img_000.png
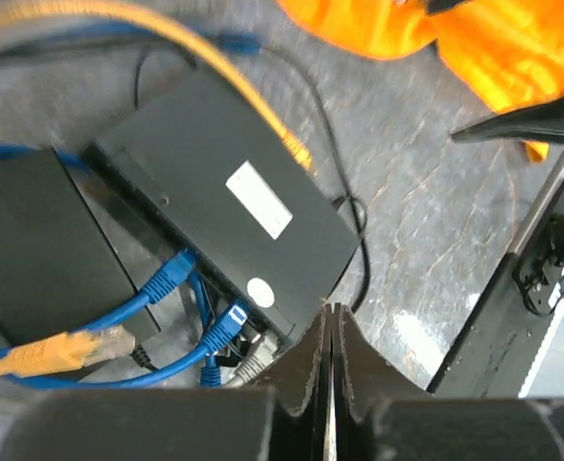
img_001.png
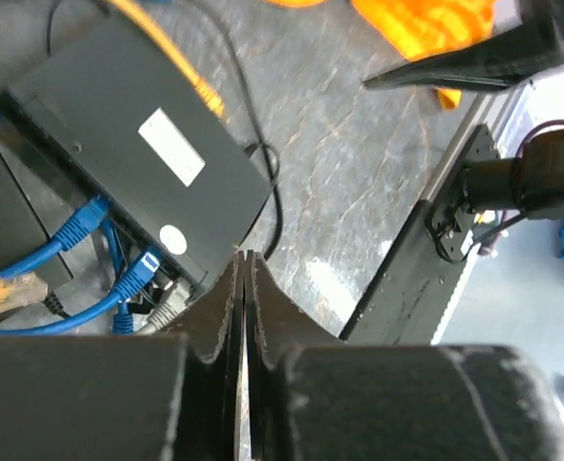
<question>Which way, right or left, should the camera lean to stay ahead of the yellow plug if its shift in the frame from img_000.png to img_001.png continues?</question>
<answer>left</answer>
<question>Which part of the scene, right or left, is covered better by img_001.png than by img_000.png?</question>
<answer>right</answer>
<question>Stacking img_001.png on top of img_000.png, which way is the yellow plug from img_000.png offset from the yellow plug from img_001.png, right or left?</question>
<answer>right</answer>
